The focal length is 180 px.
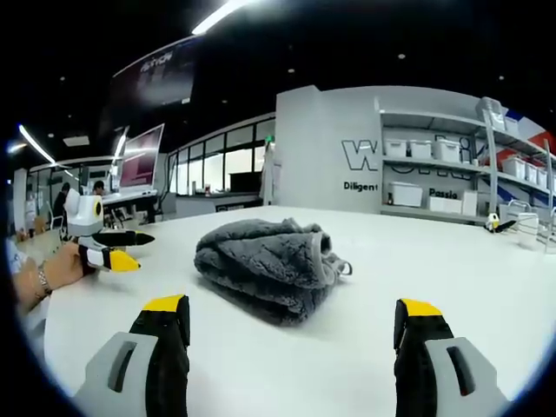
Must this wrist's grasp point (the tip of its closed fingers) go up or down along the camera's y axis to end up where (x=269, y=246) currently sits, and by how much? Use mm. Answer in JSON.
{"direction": "up", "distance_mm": 26}

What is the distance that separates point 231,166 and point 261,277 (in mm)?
4844

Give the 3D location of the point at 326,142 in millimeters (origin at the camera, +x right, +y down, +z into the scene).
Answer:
(577, -1161, 2670)

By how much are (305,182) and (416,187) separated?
5.544 feet

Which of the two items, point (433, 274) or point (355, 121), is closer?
point (433, 274)

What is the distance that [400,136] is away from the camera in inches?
82.23

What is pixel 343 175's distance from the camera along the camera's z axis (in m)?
2.636

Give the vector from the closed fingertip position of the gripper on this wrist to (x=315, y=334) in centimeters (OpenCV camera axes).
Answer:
(1.4, 5.8, 2.3)

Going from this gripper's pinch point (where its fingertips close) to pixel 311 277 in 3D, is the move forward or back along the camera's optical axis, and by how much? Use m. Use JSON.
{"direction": "forward", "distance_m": 0.028}

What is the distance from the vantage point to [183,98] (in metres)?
0.449

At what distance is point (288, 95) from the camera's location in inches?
107.56

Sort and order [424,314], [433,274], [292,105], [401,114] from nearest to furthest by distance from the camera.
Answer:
[424,314]
[433,274]
[401,114]
[292,105]

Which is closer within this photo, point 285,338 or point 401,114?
point 285,338

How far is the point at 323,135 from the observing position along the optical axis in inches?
105.00

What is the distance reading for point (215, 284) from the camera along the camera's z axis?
9.35 inches

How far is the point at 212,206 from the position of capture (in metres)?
2.294

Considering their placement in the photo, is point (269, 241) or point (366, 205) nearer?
point (269, 241)

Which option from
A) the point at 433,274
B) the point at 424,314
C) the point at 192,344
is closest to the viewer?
the point at 424,314

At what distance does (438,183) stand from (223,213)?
8.672ft

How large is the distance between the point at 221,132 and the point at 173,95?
15.694 ft

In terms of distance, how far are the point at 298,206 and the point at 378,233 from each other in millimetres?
2502

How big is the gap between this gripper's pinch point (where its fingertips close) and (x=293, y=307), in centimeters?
4.4

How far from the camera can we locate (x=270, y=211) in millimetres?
1014

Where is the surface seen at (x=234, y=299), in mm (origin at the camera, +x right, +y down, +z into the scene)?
(-68, 103, 208)

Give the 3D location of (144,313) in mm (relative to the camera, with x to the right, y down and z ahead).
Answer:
(-78, 52, 66)

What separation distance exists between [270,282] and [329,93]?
3.205m

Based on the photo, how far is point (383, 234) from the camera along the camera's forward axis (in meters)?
0.529
